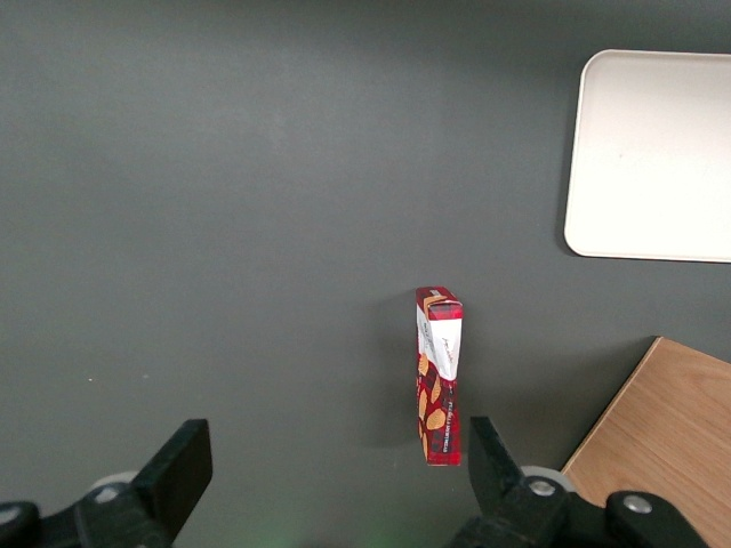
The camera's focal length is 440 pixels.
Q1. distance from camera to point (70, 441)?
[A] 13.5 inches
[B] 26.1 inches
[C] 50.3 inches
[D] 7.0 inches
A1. B

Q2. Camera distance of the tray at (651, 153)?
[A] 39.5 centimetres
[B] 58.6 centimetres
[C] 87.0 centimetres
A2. B

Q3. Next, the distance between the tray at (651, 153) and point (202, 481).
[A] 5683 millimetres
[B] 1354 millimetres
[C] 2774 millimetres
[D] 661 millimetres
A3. D

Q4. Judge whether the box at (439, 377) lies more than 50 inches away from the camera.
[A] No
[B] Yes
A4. A

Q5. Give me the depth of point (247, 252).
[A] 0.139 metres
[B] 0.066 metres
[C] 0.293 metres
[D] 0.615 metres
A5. D

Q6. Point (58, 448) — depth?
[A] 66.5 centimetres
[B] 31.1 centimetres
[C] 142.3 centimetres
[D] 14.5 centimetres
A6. A

